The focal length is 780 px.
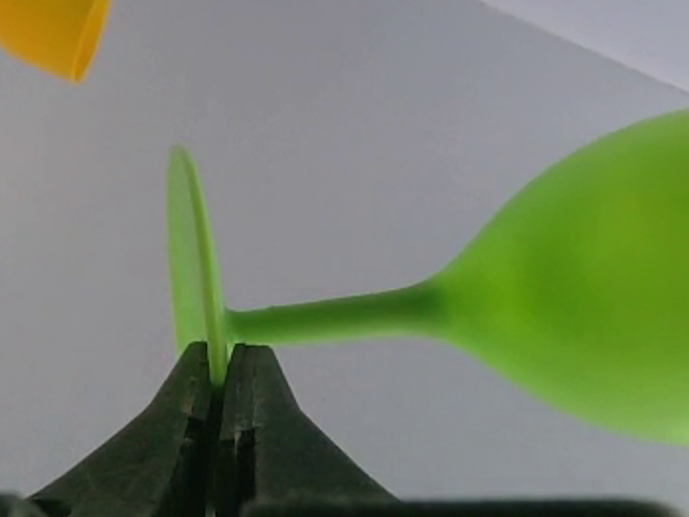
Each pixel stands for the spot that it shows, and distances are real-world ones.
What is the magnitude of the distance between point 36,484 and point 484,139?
2.131ft

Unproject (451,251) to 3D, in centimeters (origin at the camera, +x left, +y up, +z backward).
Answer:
(-12.1, 0.8, -92.1)

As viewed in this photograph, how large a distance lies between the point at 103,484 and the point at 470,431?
0.806 meters

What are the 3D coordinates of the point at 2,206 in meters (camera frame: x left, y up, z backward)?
(0.346, 0.053, -0.755)

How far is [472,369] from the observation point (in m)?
0.876

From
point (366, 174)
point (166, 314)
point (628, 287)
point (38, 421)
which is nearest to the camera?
point (628, 287)

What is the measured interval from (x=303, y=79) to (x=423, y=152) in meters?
0.169

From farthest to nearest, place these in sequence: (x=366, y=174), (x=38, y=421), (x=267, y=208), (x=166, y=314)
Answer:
(x=366, y=174)
(x=267, y=208)
(x=166, y=314)
(x=38, y=421)

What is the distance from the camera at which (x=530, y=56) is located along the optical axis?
1054 mm

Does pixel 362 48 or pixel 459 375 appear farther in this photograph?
pixel 362 48

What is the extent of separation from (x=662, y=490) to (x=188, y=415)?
91.2 centimetres

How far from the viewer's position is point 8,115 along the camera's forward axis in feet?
2.577

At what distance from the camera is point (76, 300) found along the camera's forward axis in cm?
75.4

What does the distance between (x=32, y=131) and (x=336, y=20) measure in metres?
0.396

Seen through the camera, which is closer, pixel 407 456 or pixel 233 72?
pixel 407 456

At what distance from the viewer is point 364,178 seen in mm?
911

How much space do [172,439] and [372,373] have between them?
75.1cm

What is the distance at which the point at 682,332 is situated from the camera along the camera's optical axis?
0.514 ft

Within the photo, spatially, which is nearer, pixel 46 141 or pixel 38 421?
pixel 38 421

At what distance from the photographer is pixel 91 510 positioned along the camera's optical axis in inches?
2.76

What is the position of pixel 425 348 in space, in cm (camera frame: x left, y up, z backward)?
(-8.6, -9.8, -86.5)

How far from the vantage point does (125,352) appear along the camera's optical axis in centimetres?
75.6

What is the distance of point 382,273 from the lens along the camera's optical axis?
0.881 meters
